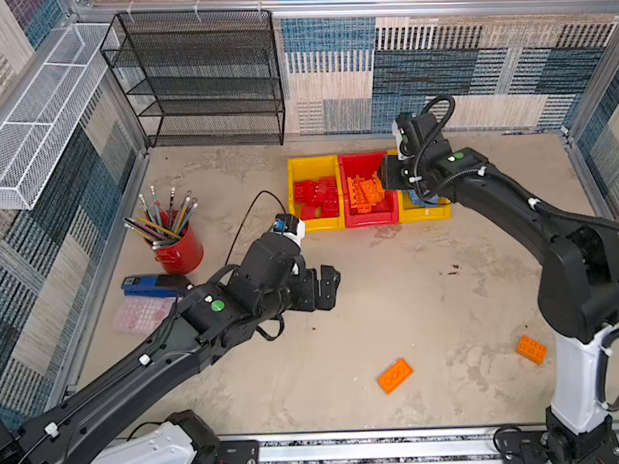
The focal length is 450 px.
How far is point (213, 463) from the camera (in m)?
0.677
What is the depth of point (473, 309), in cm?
93.7
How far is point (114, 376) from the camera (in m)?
0.465
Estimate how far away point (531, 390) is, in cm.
82.6
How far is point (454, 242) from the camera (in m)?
1.025
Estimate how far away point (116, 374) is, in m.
0.468
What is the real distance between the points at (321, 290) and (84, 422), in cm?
34.6
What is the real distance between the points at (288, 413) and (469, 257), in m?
0.494
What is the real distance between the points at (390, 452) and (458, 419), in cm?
13.1
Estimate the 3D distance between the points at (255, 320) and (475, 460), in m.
0.493
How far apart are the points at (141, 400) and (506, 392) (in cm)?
64.2
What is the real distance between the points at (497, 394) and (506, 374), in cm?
4.6
